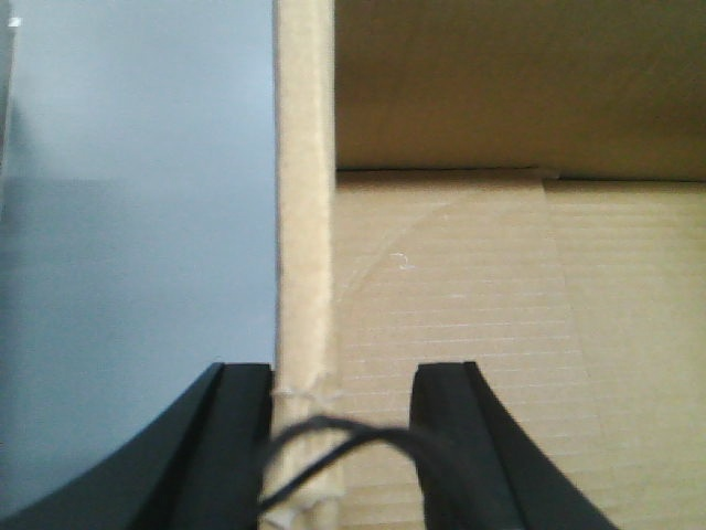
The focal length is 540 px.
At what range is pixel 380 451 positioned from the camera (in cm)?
28.1

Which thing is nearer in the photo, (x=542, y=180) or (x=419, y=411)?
(x=419, y=411)

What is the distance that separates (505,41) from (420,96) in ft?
0.151

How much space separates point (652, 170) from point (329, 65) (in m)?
0.289

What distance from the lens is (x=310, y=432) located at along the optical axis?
100 millimetres

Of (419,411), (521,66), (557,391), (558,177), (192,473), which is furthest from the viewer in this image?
(558,177)

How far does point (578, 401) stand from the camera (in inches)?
11.49

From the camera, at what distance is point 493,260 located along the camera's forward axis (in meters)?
0.320

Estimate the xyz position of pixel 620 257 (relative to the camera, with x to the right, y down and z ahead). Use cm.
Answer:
(16.9, 1.0, 33.2)

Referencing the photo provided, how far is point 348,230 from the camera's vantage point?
323 mm

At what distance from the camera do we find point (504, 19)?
0.224 m

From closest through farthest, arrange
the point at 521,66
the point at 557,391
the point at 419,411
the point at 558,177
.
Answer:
the point at 419,411
the point at 521,66
the point at 557,391
the point at 558,177

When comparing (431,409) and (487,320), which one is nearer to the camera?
(431,409)

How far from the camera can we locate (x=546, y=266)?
0.325m

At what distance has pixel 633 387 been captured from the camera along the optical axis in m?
0.304

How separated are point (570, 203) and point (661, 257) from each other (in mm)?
62

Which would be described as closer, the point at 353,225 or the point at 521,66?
the point at 521,66

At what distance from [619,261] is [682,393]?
0.079m

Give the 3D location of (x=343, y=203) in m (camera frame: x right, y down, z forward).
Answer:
(0.003, -0.022, 0.329)

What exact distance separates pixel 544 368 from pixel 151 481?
0.265 m

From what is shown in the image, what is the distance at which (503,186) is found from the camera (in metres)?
0.339

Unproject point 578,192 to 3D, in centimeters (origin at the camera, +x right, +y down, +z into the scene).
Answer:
(15.0, -3.0, 34.5)

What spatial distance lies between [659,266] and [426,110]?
0.592 ft
